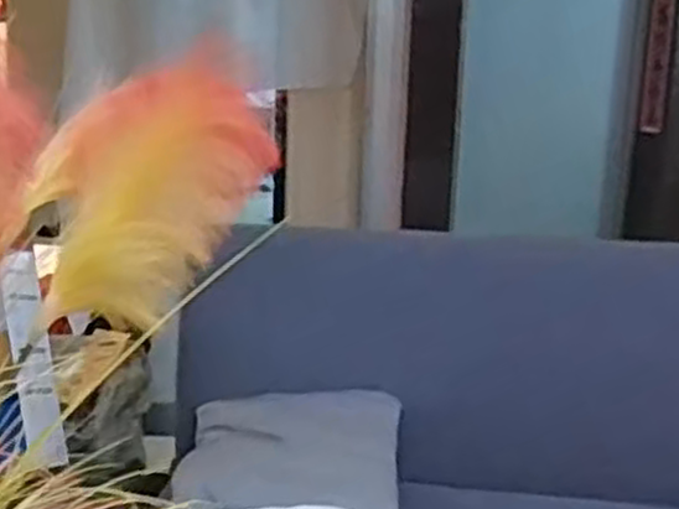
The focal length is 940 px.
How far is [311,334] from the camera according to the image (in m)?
1.87

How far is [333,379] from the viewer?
1877 millimetres

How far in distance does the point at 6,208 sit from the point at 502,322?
1351 millimetres

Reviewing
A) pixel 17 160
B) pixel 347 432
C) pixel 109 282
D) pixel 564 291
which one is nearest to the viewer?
pixel 17 160

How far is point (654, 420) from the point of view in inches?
67.08

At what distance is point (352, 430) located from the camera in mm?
1439

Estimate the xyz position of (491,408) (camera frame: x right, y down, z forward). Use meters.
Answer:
(0.288, 0.294, 1.823)

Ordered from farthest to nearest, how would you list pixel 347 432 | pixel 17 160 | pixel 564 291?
pixel 564 291, pixel 347 432, pixel 17 160

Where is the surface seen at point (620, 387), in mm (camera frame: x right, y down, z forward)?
(495, 238, 1726)

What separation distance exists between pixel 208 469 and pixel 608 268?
2.547 feet

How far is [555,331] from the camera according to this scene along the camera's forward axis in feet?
5.78

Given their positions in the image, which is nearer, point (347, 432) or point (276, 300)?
point (347, 432)

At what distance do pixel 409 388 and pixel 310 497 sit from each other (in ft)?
1.83

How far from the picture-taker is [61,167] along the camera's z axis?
2.235 ft

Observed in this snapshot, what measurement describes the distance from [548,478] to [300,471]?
0.63 meters

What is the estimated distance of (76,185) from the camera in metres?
0.68

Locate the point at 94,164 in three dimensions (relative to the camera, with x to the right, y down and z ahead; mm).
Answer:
(-182, -68, 689)

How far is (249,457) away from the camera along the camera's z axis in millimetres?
1409

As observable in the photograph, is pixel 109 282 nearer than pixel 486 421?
Yes

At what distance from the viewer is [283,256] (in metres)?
1.86

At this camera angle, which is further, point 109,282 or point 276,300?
point 276,300

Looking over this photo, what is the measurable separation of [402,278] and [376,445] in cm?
48.0

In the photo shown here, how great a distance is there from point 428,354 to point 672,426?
44.5 centimetres
